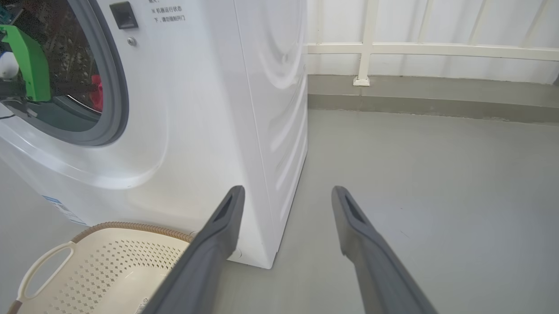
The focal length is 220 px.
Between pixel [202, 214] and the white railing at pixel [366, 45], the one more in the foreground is pixel [202, 214].
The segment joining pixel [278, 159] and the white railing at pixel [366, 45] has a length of 67 cm.
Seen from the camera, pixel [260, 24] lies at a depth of 24 cm.
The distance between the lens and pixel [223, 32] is 18 cm.
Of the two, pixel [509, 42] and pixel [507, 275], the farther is pixel [509, 42].
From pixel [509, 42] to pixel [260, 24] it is 98 cm.
